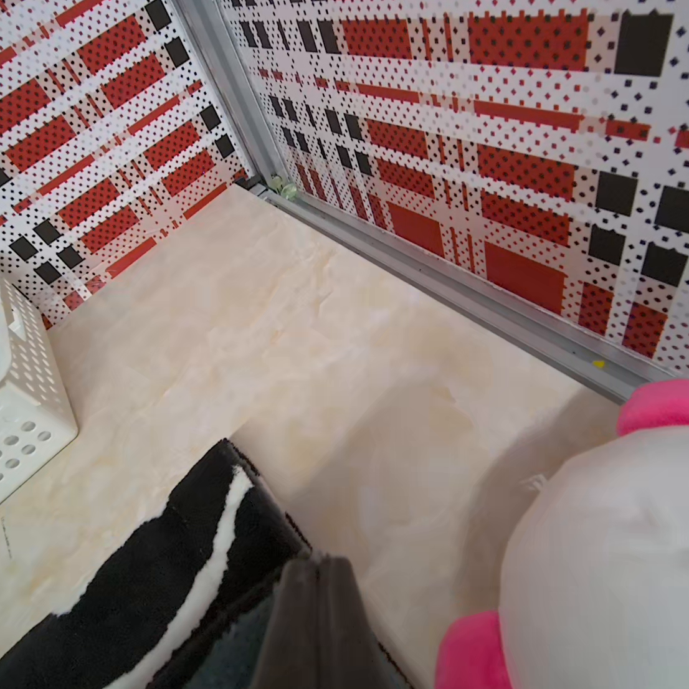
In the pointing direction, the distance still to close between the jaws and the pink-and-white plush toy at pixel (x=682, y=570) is 15 mm.
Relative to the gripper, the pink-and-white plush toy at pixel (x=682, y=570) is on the right.
